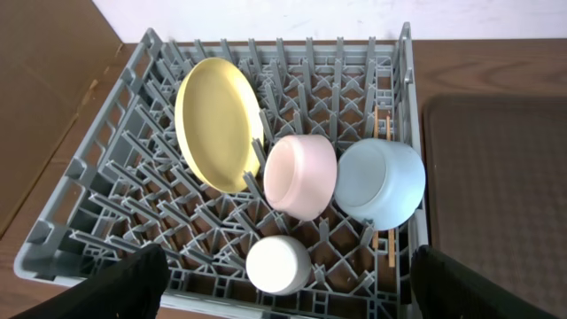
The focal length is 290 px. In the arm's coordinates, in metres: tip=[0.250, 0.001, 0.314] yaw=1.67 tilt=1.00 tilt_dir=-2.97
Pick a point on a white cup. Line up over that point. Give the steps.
White cup: at (278, 260)
Going straight down, the gripper lands at: (312, 311)
Gap right in the image: about -0.032 m
Gap up in the image: about 0.043 m
Image right, in the arm's axes = (cos(yaw), sin(yaw)) = (cos(1.67), sin(1.67)) = (-0.099, 0.995)
Image up, in the arm's axes = (-sin(yaw), cos(yaw)) = (-0.995, -0.099)
Move = gap right * image right + gap up * image up = -0.032 * (-0.099, 0.995) + 0.043 * (-0.995, -0.099) = (-0.040, -0.036) m
New position = tip + move = (0.250, 0.001) + (-0.040, -0.036) = (0.210, -0.035) m
Distance to move = sqrt((-0.040)^2 + (-0.036)^2) = 0.054 m
Already lined up (within 0.02 m)? 0.054 >= 0.02, so no
